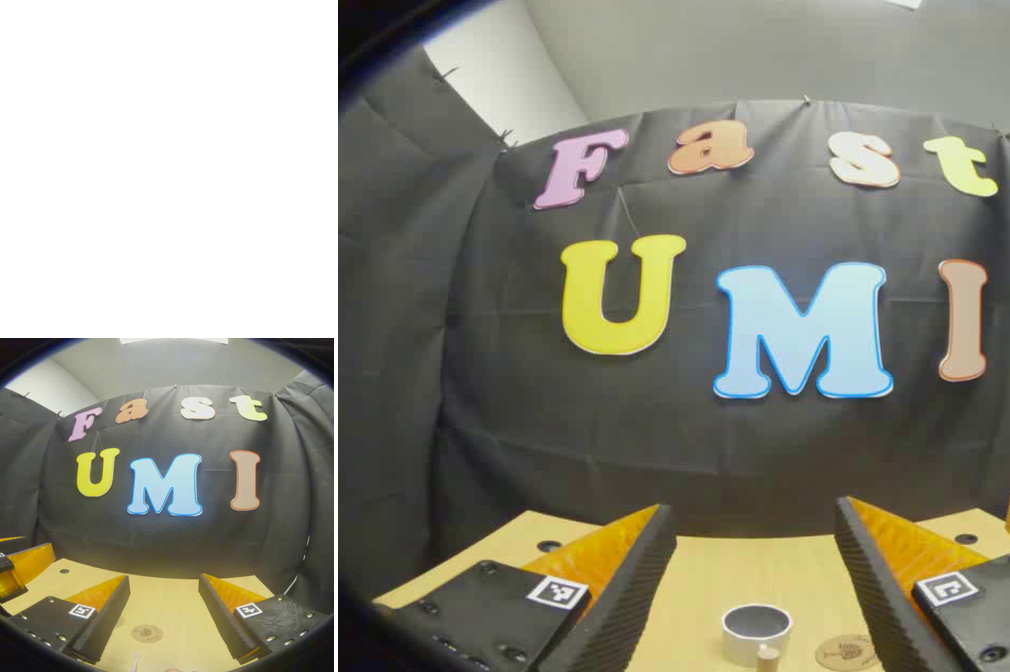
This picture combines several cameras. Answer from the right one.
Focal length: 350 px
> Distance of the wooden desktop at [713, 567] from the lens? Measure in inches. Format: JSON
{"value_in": 19.3}
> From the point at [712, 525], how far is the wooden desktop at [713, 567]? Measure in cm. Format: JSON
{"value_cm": 10.0}
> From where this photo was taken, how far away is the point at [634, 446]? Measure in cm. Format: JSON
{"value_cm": 60.9}
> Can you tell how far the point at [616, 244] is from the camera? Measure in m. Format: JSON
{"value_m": 0.666}
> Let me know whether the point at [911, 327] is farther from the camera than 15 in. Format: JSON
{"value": true}
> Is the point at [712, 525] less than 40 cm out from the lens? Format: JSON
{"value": false}
